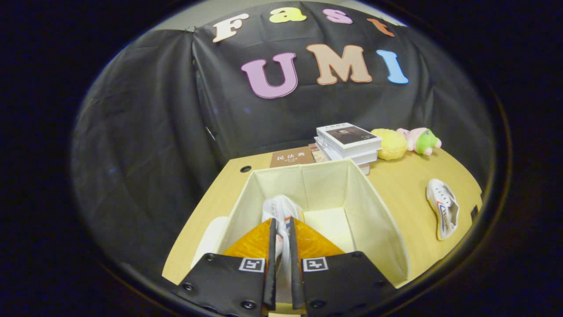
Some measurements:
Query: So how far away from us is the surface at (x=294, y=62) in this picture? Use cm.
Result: Approx. 65.0cm.
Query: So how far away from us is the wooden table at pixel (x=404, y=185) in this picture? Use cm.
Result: Approx. 35.2cm.
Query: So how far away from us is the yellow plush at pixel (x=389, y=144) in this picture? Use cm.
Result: Approx. 45.3cm.
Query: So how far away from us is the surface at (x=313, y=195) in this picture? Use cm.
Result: Approx. 30.8cm.
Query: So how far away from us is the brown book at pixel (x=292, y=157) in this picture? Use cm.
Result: Approx. 58.9cm.
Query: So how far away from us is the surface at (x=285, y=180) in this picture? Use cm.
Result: Approx. 28.9cm.
